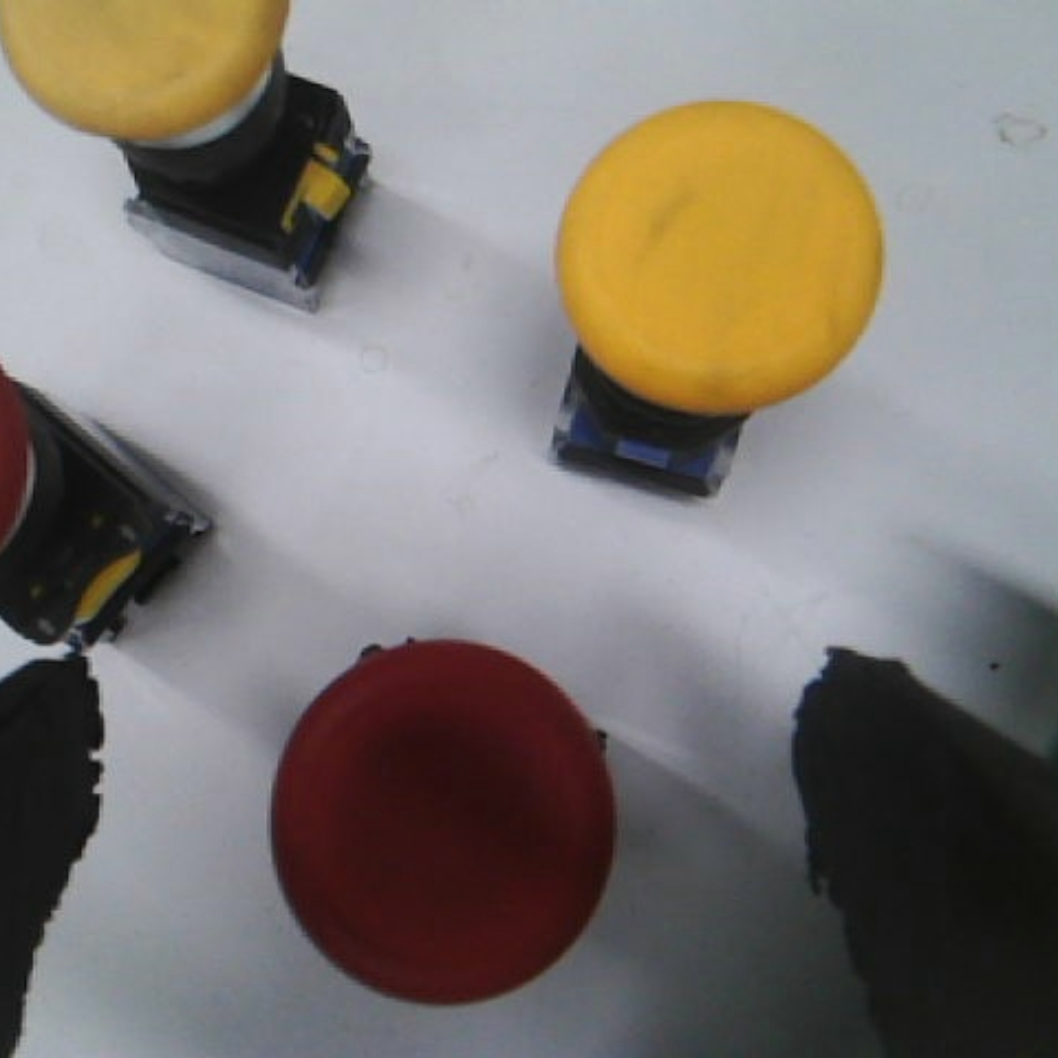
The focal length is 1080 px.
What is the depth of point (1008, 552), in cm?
19.1
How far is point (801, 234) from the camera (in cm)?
12.6
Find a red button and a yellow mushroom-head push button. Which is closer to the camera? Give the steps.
Red button: pixel (444, 805), depth ≈ 11.8 cm
Yellow mushroom-head push button: pixel (247, 159), depth ≈ 16.3 cm
Comparison: 11.8 < 16.3
Answer: red button
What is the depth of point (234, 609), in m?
0.199
